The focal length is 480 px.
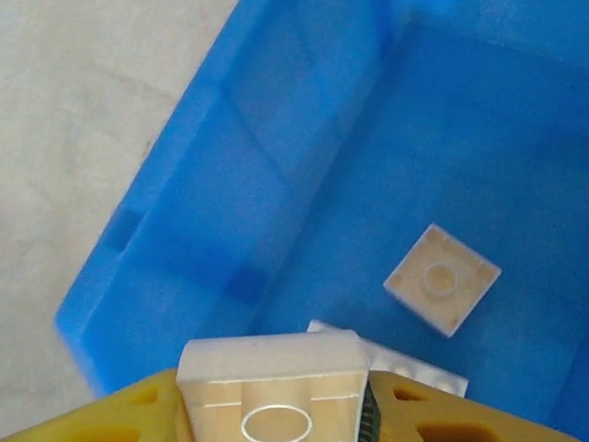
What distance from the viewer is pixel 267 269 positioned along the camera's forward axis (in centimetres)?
21.7

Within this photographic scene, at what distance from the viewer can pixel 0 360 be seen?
0.833 ft

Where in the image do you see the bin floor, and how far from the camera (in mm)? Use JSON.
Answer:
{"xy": [523, 143], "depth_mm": 216}

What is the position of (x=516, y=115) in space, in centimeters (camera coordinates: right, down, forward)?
(10.0, -4.7, 22.0)

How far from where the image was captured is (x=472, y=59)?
0.758 feet

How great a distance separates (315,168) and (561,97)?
0.11 metres

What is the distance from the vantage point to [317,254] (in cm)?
22.7

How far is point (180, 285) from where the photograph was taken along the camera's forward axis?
0.16 metres

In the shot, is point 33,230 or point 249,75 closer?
point 249,75

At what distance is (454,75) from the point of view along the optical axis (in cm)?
23.1

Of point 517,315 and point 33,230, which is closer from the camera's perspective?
point 517,315

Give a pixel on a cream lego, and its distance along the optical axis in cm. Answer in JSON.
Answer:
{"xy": [276, 412], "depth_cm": 8.1}

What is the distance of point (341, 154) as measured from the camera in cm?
23.1

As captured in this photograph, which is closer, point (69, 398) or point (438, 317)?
point (438, 317)

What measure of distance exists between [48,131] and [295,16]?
20.5 centimetres

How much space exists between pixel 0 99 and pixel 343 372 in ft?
1.06

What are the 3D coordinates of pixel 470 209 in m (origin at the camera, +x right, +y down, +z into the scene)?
(0.077, -0.005, 0.215)

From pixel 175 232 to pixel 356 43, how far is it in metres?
0.11

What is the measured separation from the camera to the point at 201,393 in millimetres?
79
